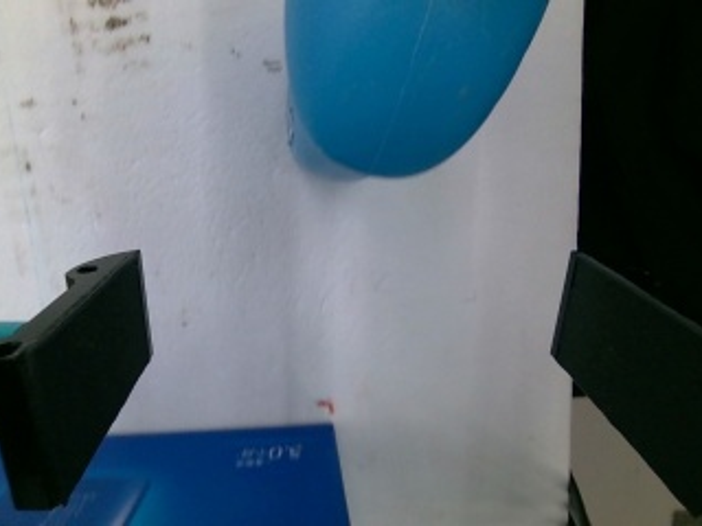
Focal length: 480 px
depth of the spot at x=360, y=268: 264 millimeters
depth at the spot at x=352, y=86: 92 millimeters
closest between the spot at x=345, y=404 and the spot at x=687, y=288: the spot at x=345, y=404
